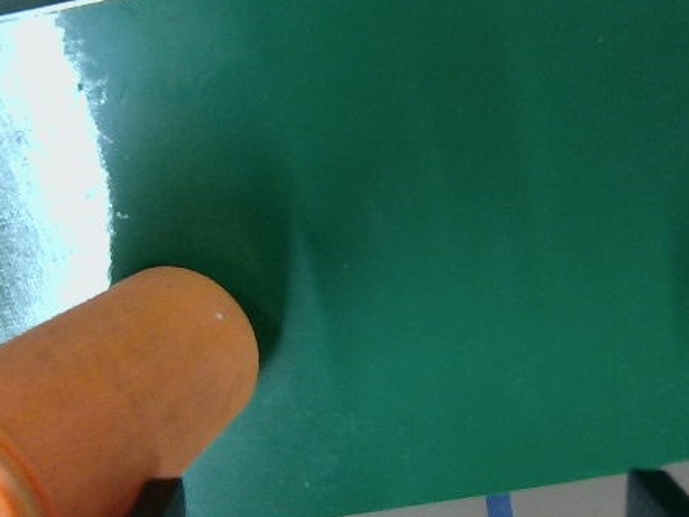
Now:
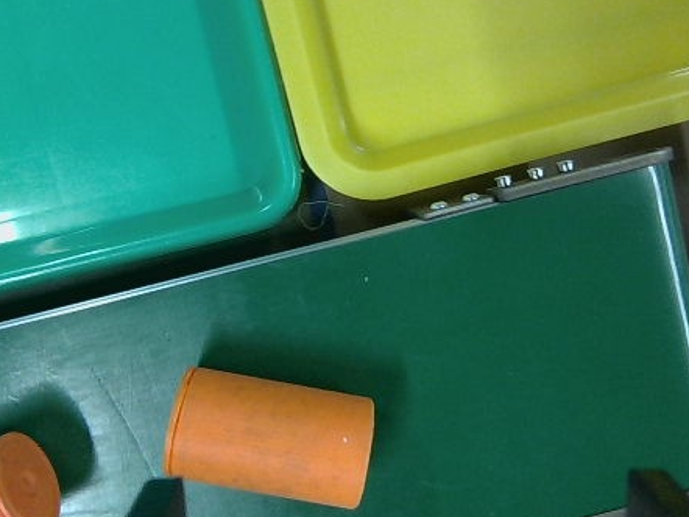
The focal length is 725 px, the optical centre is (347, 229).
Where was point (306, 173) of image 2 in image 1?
out of view
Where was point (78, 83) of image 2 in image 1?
out of view
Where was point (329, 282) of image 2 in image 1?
[461, 0]
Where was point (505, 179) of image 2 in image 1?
out of view
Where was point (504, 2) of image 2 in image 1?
out of view
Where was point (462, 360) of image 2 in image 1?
[688, 167]
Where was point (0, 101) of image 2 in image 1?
out of view
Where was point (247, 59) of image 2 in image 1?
out of view
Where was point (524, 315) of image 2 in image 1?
out of view
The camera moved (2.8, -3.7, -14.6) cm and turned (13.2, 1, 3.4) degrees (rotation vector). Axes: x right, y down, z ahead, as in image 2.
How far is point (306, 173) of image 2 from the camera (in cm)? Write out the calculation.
In image 1: out of view, so can't triangulate
Estimated depth: about 38.0 cm
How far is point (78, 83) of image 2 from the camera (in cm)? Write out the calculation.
In image 1: out of view, so can't triangulate
Estimated depth: about 37.1 cm
